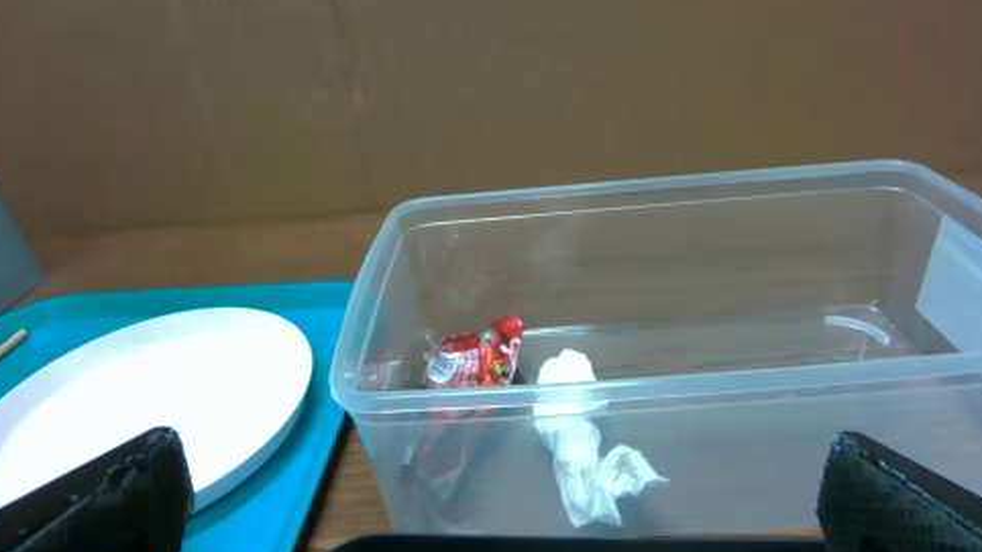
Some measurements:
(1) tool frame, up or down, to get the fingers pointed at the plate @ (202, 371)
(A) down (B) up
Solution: A
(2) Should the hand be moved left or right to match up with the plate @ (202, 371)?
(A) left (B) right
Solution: A
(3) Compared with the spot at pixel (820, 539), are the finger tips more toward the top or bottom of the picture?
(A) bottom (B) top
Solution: B
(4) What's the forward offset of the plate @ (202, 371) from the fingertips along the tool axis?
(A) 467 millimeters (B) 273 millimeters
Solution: B
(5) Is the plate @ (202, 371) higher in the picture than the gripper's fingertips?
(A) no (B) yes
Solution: B
